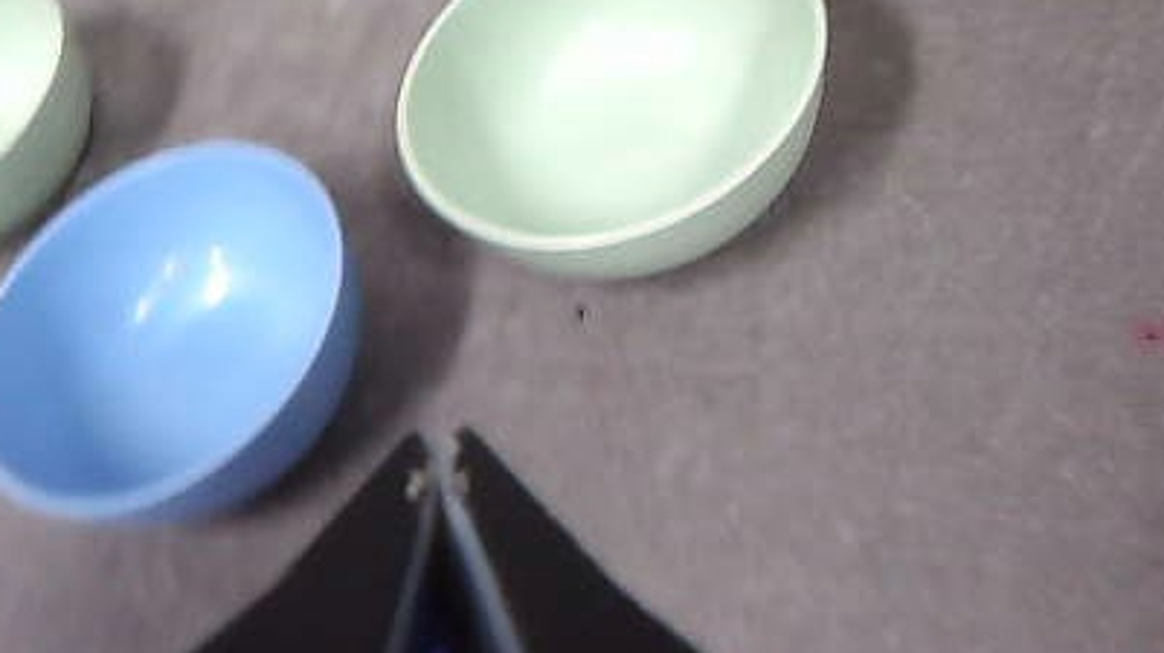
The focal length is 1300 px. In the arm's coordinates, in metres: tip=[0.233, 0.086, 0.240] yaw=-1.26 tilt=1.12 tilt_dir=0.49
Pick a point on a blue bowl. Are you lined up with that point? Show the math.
Blue bowl: at (164, 332)
Spot straight below the gripper: below the image
Error right in the image: about -0.182 m
Error up in the image: about 0.211 m
Image right, in the arm's axes = (cos(yaw), sin(yaw)) = (cos(-1.26), sin(-1.26)) = (0.306, -0.952)
Image up, in the arm's axes = (-sin(yaw), cos(yaw)) = (0.952, 0.306)
Move = error right * image right + error up * image up = -0.182 * (0.306, -0.952) + 0.211 * (0.952, 0.306) = (0.145, 0.238) m
New position = tip + move = (0.233, 0.086) + (0.145, 0.238) = (0.378, 0.324) m
Distance to move = sqrt(0.145^2 + 0.238^2) = 0.279 m
Lined up (within 0.02 m)? 0.279 >= 0.02, so no
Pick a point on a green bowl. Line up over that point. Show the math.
Green bowl: at (619, 91)
Spot straight below the gripper: below the image
Error right in the image: about -0.007 m
Error up in the image: about 0.266 m
Image right, in the arm's axes = (cos(yaw), sin(yaw)) = (cos(-1.26), sin(-1.26)) = (0.306, -0.952)
Image up, in the arm's axes = (-sin(yaw), cos(yaw)) = (0.952, 0.306)
Move = error right * image right + error up * image up = -0.007 * (0.306, -0.952) + 0.266 * (0.952, 0.306) = (0.251, 0.088) m
New position = tip + move = (0.233, 0.086) + (0.251, 0.088) = (0.484, 0.174) m
Distance to move = sqrt(0.251^2 + 0.088^2) = 0.266 m
Lined up already (within 0.02 m)? 0.266 >= 0.02, so no
